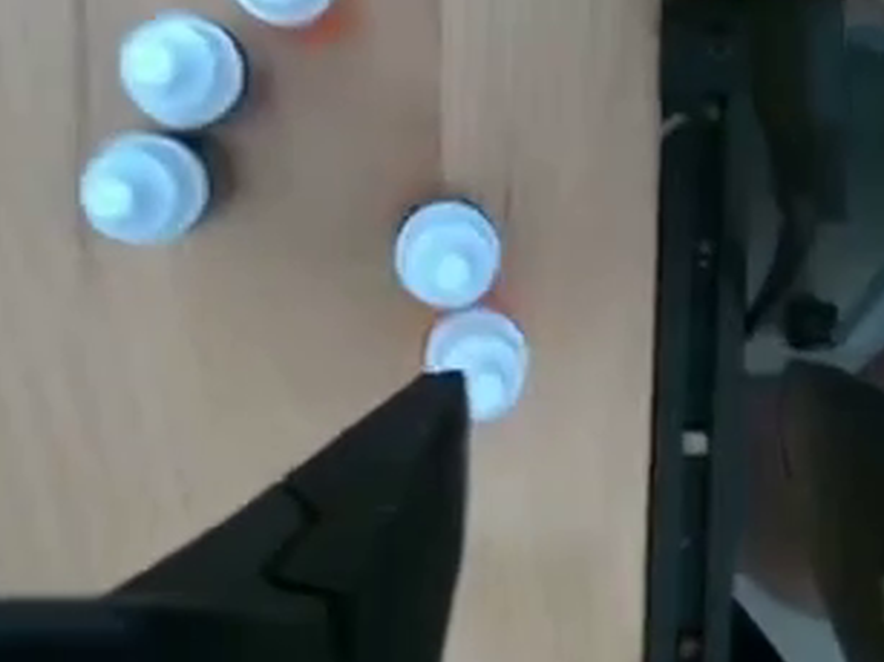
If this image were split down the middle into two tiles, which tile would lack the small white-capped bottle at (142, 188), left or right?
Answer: right
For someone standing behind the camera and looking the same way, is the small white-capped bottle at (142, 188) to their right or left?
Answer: left
